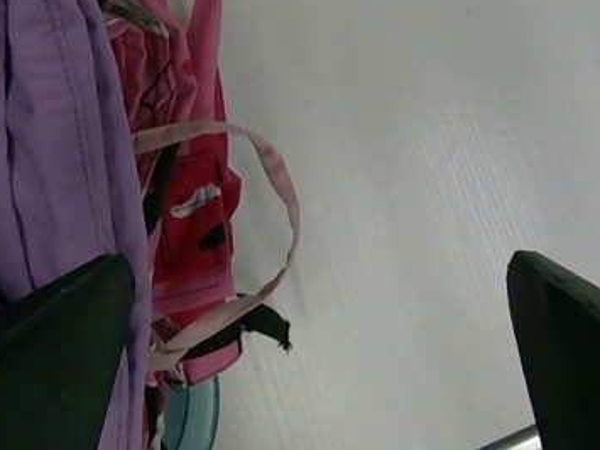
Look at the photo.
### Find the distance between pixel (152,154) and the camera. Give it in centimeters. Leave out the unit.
28.1

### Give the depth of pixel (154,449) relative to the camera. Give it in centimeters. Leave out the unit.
31.5

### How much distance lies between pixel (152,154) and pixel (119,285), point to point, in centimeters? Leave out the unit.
14.6

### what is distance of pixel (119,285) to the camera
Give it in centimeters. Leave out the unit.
14.3

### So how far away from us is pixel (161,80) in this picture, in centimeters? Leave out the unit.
27.2

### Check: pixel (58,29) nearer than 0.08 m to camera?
No

